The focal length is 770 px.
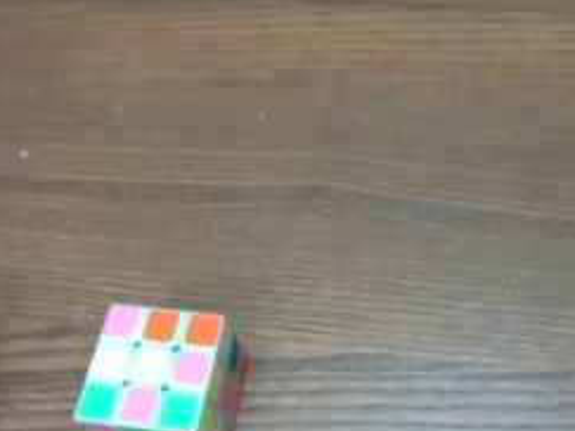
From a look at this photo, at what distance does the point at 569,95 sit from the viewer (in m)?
0.46

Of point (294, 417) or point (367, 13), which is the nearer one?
point (294, 417)

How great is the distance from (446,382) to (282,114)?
0.20 metres

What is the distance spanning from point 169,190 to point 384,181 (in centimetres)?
12.9

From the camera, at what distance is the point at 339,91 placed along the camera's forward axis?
1.619ft

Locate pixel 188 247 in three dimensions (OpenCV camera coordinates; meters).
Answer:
(-0.054, 0.018, 0.451)

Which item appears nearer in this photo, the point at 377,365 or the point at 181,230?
the point at 377,365

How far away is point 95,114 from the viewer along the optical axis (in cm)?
51.6

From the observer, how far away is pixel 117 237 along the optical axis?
0.46 m

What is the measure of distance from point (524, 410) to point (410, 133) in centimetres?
18.2

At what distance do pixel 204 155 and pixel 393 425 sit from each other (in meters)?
0.20

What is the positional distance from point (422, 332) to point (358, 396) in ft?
0.15

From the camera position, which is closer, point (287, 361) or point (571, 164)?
point (287, 361)

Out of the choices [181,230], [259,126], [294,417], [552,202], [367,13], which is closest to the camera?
[294,417]

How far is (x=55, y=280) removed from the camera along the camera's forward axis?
0.46 metres

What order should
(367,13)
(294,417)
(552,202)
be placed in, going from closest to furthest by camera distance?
(294,417) < (552,202) < (367,13)

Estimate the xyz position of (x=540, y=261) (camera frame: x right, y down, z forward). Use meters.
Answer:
(0.139, 0.025, 0.407)

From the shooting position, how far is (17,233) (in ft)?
1.56

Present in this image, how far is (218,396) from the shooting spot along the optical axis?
0.36 metres

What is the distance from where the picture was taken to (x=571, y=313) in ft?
1.27

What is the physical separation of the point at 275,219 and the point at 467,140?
0.12 meters

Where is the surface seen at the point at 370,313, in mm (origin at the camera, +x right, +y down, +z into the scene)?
(46, 53, 409)

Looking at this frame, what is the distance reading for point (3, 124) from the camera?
52.5 cm
